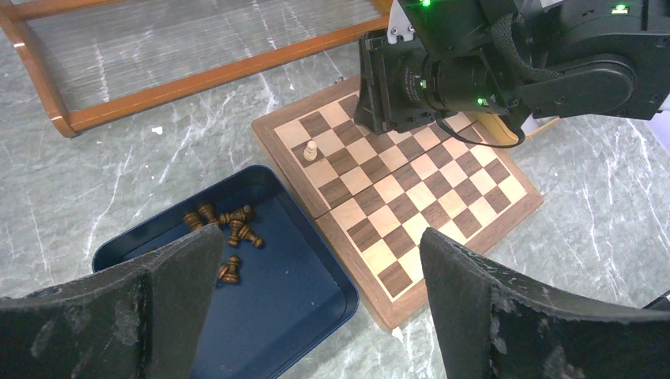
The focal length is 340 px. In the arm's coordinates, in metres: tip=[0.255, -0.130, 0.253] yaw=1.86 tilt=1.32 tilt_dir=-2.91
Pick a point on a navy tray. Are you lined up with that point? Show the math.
Navy tray: pixel (275, 313)
Going straight down, the gripper lands at: (278, 298)
Gap right in the image ≈ -0.002 m
Gap up in the image ≈ -0.016 m
Image right, in the arm's axes = (cos(yaw), sin(yaw)) = (cos(1.86), sin(1.86)) = (-0.285, 0.958)
Image up, in the arm's axes = (-sin(yaw), cos(yaw)) = (-0.958, -0.285)
Move = gap right * image right + gap up * image up = -0.002 * (-0.285, 0.958) + (-0.016) * (-0.958, -0.285) = (0.016, 0.003) m
Goal = tip + move = (0.255, -0.130) + (0.016, 0.003) = (0.271, -0.127) m
Distance to move = sqrt(0.016^2 + 0.003^2) = 0.016 m
Lined up (within 0.02 m)? 0.016 < 0.02, so yes
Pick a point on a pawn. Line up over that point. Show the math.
Pawn: pixel (245, 233)
Going straight down, the gripper lands at: (278, 298)
Gap right in the image ≈ -0.042 m
Gap up in the image ≈ 0.065 m
Image right, in the arm's axes = (cos(yaw), sin(yaw)) = (cos(1.86), sin(1.86)) = (-0.285, 0.958)
Image up, in the arm's axes = (-sin(yaw), cos(yaw)) = (-0.958, -0.285)
Move = gap right * image right + gap up * image up = -0.042 * (-0.285, 0.958) + 0.065 * (-0.958, -0.285) = (-0.050, -0.059) m
Goal = tip + move = (0.255, -0.130) + (-0.050, -0.059) = (0.205, -0.189) m
Distance to move = sqrt((-0.050)^2 + (-0.059)^2) = 0.077 m
Lined up before the move (within 0.02 m)? 0.077 >= 0.02, so no
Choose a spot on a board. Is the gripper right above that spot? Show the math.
Board: pixel (452, 187)
Going straight down, the gripper lands at: (278, 298)
Gap right in the image ≈ 0.208 m
Gap up in the image ≈ 0.143 m
Image right, in the arm's axes = (cos(yaw), sin(yaw)) = (cos(1.86), sin(1.86)) = (-0.285, 0.958)
Image up, in the arm's axes = (-sin(yaw), cos(yaw)) = (-0.958, -0.285)
Move = gap right * image right + gap up * image up = 0.208 * (-0.285, 0.958) + 0.143 * (-0.958, -0.285) = (-0.196, 0.159) m
Goal = tip + move = (0.255, -0.130) + (-0.196, 0.159) = (0.059, 0.029) m
Distance to move = sqrt((-0.196)^2 + 0.159^2) = 0.252 m
Lined up (within 0.02 m)? 0.252 >= 0.02, so no
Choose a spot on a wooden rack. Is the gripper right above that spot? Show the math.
Wooden rack: pixel (80, 120)
Going straight down, the gripper lands at: (278, 298)
Gap right in the image ≈ -0.234 m
Gap up in the image ≈ 0.175 m
Image right, in the arm's axes = (cos(yaw), sin(yaw)) = (cos(1.86), sin(1.86)) = (-0.285, 0.958)
Image up, in the arm's axes = (-sin(yaw), cos(yaw)) = (-0.958, -0.285)
Move = gap right * image right + gap up * image up = -0.234 * (-0.285, 0.958) + 0.175 * (-0.958, -0.285) = (-0.101, -0.274) m
Goal = tip + move = (0.255, -0.130) + (-0.101, -0.274) = (0.154, -0.404) m
Distance to move = sqrt((-0.101)^2 + (-0.274)^2) = 0.292 m
Lined up (within 0.02 m)? 0.292 >= 0.02, so no
